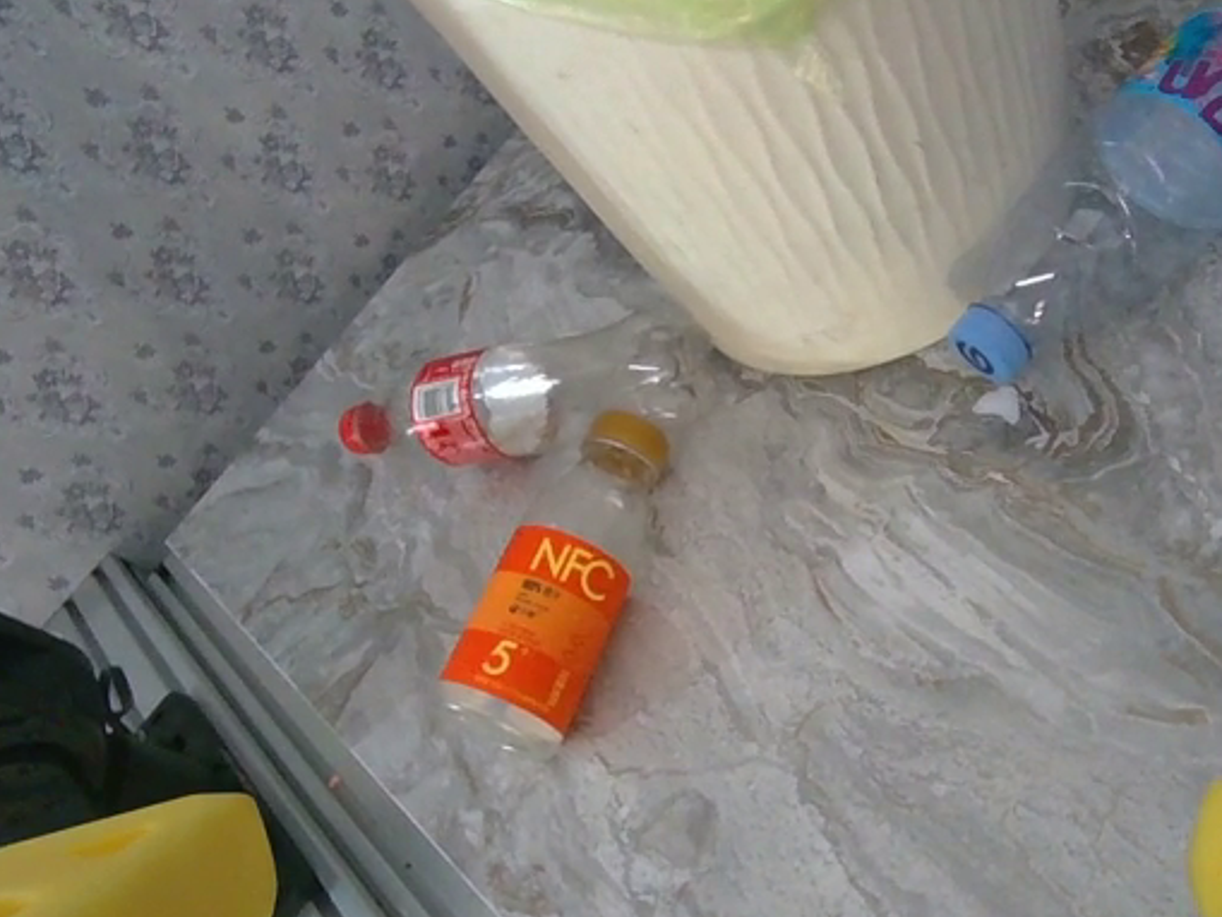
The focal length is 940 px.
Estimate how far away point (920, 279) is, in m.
0.402
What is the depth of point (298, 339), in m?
0.763
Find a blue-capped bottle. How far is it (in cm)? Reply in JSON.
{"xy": [1127, 207], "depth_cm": 37.5}
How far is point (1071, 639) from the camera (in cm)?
33.3
